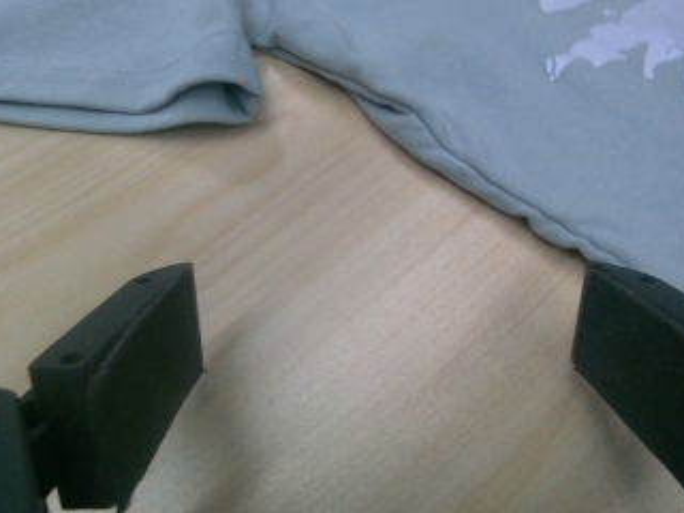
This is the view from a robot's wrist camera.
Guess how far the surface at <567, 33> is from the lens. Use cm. about 15.2cm
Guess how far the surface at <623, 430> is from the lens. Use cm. about 9.8cm
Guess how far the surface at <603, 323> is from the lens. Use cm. about 8.1cm
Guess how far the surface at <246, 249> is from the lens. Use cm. about 12.2cm
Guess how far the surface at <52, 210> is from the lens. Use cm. about 13.0cm
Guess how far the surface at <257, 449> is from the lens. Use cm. about 9.8cm
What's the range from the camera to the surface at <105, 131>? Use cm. about 14.3cm
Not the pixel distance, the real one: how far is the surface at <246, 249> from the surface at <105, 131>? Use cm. about 6.4cm
